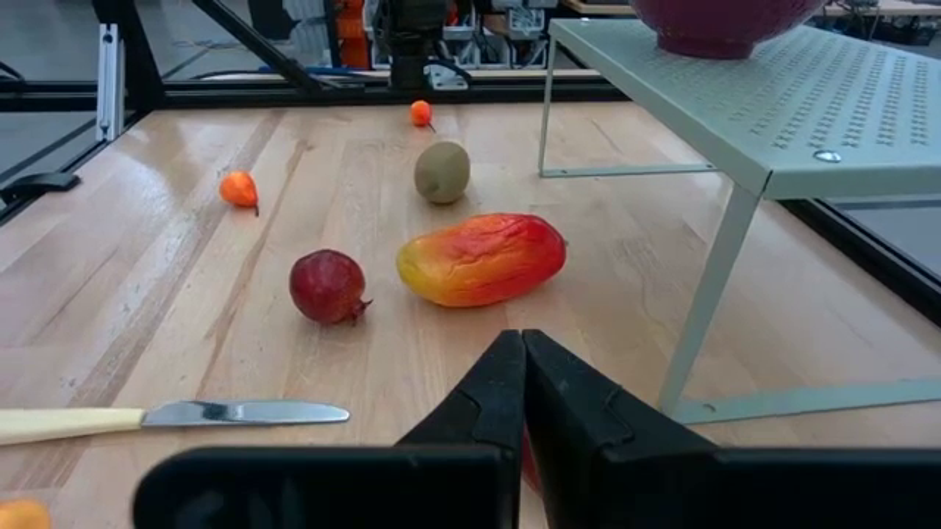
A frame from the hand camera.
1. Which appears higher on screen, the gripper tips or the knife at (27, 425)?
the gripper tips
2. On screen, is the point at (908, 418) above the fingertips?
no
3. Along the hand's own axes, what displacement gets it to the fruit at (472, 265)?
left 0.5 inches, down 2.2 inches, forward 7.9 inches
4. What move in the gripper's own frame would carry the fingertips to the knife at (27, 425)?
left 9.7 inches, down 4.3 inches, forward 4.1 inches
